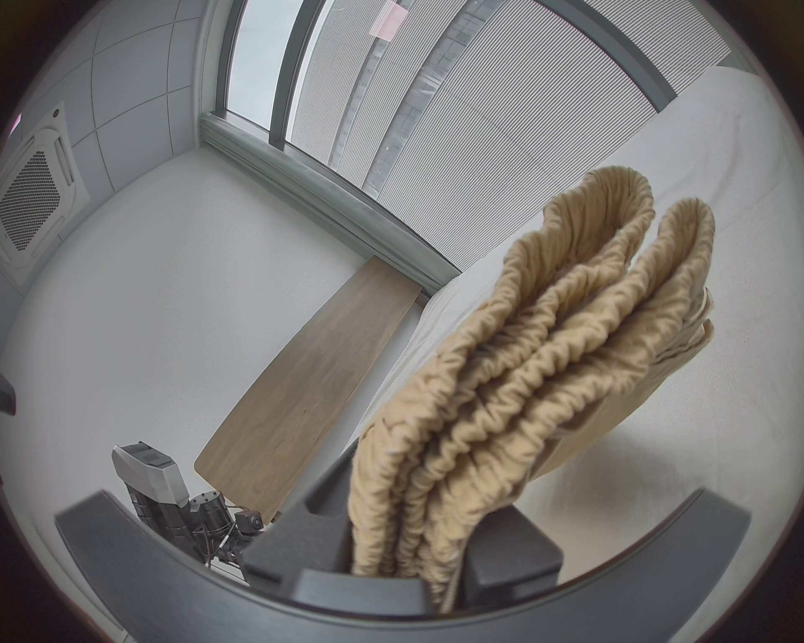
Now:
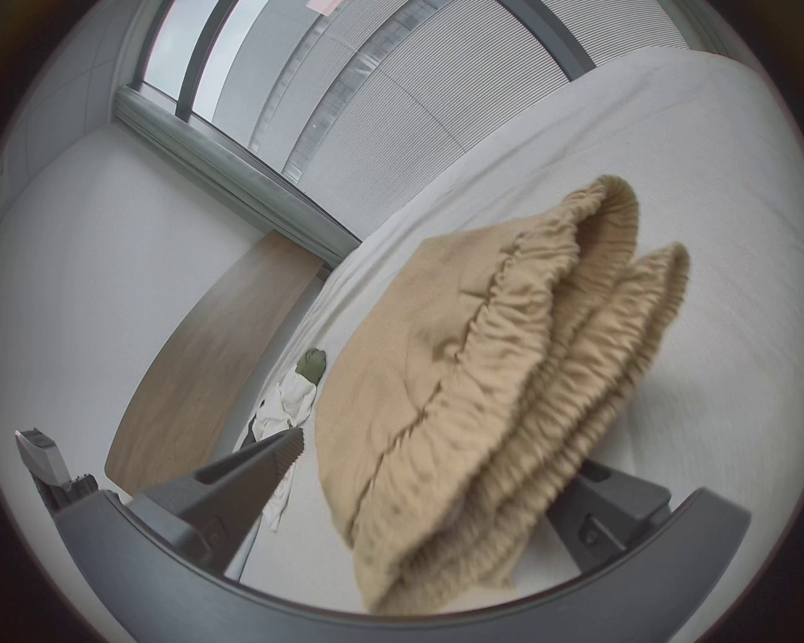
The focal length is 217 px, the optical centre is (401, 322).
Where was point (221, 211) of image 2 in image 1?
[324, 237]
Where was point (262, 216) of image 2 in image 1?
[365, 243]
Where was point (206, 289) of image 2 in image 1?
[314, 310]
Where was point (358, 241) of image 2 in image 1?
[455, 271]
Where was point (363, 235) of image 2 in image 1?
[459, 265]
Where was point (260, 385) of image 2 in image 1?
[365, 404]
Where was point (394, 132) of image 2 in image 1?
[495, 165]
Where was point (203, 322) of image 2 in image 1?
[313, 341]
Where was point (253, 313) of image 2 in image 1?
[360, 335]
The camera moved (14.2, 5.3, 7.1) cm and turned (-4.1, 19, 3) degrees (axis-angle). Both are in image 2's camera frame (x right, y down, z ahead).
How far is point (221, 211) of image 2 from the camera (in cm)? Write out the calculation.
Match in image 1: (324, 237)
Lens distortion: too large to triangulate
Depth ≈ 98.6 cm
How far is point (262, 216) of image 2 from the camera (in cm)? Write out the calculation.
Match in image 1: (365, 243)
Lens distortion: too large to triangulate
Depth ≈ 103.4 cm
